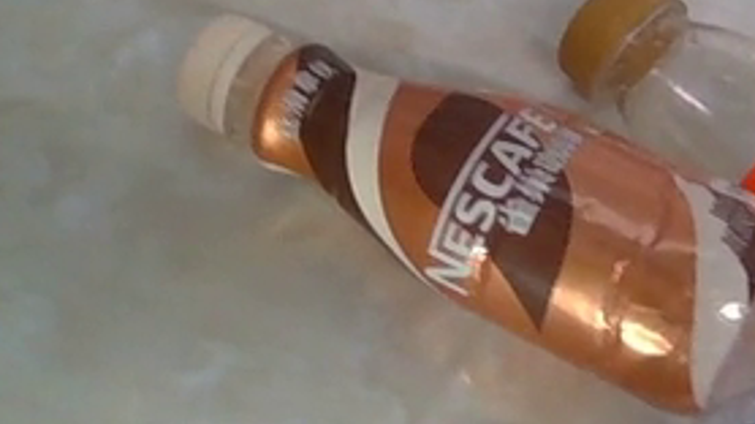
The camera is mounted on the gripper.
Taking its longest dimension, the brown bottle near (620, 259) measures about 16.1 centimeters.
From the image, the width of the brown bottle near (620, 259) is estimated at 5.0 centimeters.
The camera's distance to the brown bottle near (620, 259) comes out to 24.6 centimeters.
